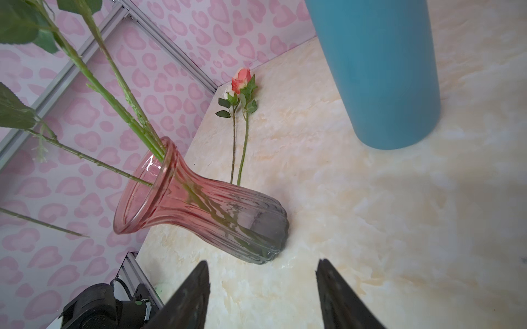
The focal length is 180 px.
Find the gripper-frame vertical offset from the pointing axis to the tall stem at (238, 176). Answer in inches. down: 5.4
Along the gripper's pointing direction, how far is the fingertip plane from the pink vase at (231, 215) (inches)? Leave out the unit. 4.9
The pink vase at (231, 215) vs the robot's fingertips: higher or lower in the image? higher
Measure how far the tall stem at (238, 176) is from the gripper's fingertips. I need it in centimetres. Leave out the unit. 35.8
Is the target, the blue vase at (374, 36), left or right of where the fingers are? right
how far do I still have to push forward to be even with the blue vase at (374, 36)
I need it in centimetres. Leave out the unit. 10.9
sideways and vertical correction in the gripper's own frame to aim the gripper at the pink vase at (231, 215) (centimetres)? left: 3.7; down: 7.3
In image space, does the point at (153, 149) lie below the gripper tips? no
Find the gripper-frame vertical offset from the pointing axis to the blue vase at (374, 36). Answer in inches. up: 4.2
